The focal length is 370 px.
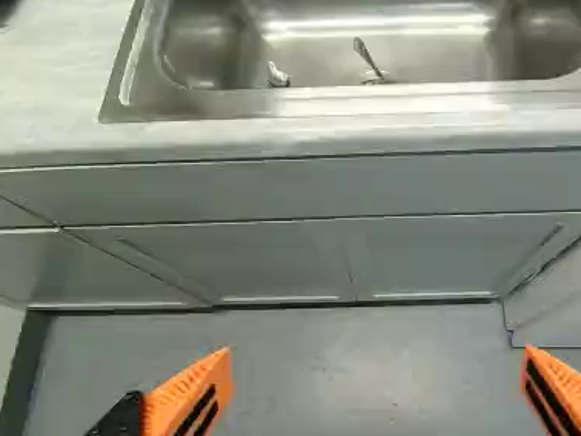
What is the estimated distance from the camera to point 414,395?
98.4cm

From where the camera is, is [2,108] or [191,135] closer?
[191,135]

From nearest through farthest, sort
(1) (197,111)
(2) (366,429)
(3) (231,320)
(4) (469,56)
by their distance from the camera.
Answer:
(1) (197,111)
(4) (469,56)
(2) (366,429)
(3) (231,320)

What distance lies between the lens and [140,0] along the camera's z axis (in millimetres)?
555

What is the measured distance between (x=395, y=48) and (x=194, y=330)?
988 mm

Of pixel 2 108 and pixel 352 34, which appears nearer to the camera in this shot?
pixel 2 108

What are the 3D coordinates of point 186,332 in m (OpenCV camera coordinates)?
(-0.325, 0.369, 1.235)

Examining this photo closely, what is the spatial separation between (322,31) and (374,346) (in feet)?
2.729

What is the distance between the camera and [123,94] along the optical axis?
0.491 meters

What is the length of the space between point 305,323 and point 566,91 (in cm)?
95.3

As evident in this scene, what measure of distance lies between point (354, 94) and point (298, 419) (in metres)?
0.942

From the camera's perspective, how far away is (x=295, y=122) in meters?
0.431

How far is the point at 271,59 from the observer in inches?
32.22

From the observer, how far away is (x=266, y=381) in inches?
43.44

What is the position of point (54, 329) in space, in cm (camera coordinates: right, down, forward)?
(-73.8, 36.5, 132.0)

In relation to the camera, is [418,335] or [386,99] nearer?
[386,99]

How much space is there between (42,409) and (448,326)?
1.254 m

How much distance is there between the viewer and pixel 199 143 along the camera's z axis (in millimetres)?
452

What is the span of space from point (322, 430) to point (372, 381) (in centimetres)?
20.2

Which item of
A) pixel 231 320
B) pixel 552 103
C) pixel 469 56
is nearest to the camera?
pixel 552 103

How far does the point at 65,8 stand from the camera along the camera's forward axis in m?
0.572

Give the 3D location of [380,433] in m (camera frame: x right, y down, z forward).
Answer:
(0.248, 0.619, 0.959)

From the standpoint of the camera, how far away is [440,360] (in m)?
1.010
